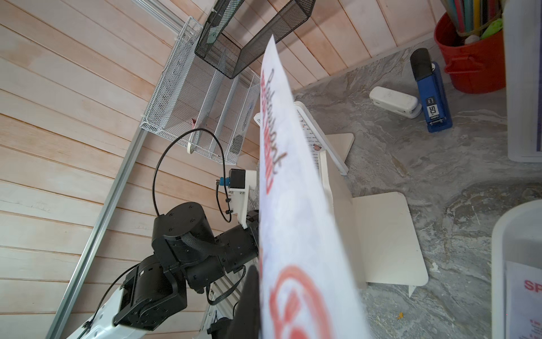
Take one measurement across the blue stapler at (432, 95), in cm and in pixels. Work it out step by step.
Real size ≈ 15.2 cm
Endpoints: (420, 48), (441, 130)
Size in pixels = sqrt((441 - 420)^2 + (130 - 48)^2) = 85 px
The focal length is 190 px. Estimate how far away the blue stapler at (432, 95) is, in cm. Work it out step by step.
Depth = focal length * real size / size in pixels = 190 * 15.2 / 85 = 34.0 cm
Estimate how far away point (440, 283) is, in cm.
28.9
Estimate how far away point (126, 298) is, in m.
0.27
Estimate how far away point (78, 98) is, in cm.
53.0
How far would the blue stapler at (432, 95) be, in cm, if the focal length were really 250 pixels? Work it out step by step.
Depth = focal length * real size / size in pixels = 250 * 15.2 / 85 = 44.7 cm
